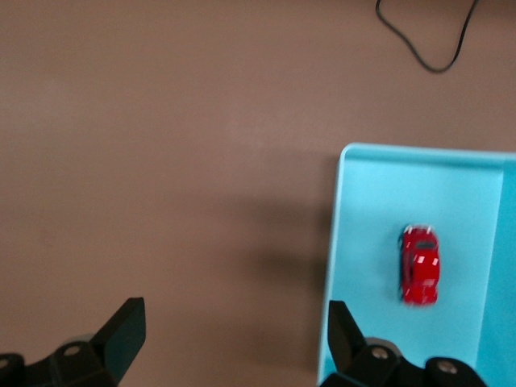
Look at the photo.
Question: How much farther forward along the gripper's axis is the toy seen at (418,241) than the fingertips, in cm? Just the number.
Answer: 24

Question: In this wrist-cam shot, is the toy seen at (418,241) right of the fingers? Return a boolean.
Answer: true

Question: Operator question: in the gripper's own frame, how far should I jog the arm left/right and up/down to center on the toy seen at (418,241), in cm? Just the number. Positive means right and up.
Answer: (22, -3)

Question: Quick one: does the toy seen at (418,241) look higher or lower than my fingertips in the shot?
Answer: higher

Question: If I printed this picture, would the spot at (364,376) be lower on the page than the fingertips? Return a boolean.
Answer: true

